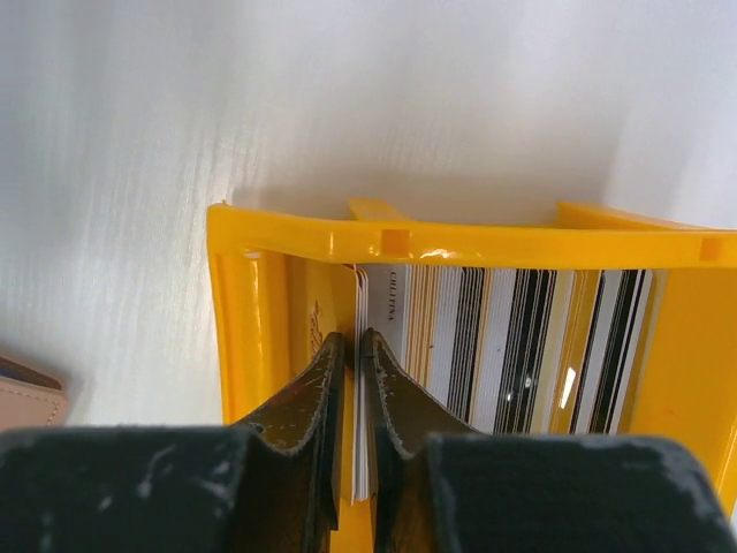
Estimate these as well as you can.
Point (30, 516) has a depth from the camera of 3.0 centimeters.
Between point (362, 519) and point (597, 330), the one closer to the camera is point (362, 519).
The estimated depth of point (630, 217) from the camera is 17.2 centimeters.
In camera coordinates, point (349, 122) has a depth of 17.6 centimeters.
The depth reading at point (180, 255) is 18.1 centimeters.
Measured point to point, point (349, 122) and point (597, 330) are 13.6 centimeters apart.
